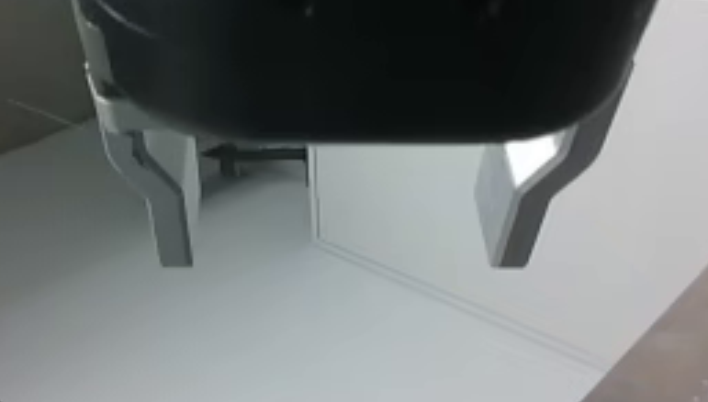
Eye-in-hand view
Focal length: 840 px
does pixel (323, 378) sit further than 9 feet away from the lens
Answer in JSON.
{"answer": false}
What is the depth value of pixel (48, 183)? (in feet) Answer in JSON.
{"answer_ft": 7.4}
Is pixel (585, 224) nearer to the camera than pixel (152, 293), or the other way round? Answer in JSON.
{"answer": "pixel (585, 224)"}
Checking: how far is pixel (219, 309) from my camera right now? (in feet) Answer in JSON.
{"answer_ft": 5.6}
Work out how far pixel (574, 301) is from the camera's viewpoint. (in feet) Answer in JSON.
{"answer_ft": 5.0}
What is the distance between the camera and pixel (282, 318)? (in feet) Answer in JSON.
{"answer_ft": 5.5}
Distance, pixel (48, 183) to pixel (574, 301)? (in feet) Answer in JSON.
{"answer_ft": 4.8}
